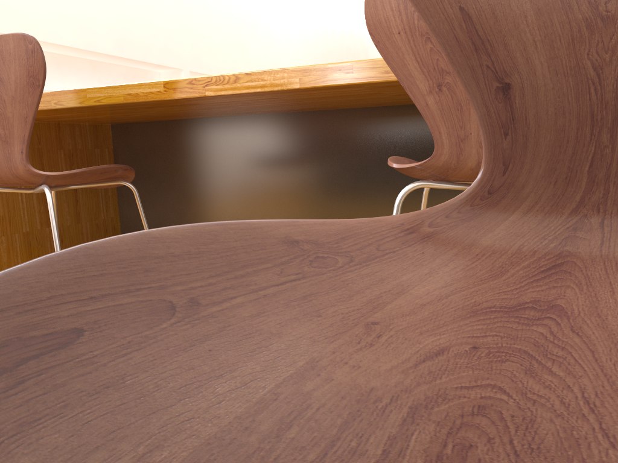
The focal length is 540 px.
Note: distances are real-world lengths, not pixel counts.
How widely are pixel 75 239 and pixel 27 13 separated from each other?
148cm

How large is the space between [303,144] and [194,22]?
277cm

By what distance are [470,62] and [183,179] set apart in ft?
6.68

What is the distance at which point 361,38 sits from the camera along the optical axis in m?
8.67

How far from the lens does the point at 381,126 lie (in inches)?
73.6

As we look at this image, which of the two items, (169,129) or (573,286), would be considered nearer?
(573,286)

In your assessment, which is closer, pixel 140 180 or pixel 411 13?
pixel 411 13

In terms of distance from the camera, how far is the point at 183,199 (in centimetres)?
222

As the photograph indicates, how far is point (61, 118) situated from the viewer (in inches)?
72.1

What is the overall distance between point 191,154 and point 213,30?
108 inches

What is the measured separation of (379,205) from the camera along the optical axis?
192 centimetres

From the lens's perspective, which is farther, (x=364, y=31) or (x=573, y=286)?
(x=364, y=31)

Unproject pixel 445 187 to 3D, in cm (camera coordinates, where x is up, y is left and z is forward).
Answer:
(7, -23, 90)

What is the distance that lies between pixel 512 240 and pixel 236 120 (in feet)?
6.28

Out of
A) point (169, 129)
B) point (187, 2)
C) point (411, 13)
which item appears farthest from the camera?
point (187, 2)

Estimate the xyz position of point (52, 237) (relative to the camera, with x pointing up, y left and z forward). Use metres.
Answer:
(-0.02, 0.97, 2.02)

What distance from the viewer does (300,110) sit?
1.88 meters

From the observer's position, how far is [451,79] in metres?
0.81

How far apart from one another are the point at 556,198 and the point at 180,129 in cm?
206

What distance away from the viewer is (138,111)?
65.8 inches

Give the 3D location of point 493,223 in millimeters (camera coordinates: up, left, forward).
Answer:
(4, -86, 250)

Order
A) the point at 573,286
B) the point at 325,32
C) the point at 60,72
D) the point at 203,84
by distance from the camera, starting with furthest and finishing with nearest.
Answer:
1. the point at 325,32
2. the point at 60,72
3. the point at 203,84
4. the point at 573,286

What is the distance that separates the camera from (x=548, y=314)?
0.19 meters
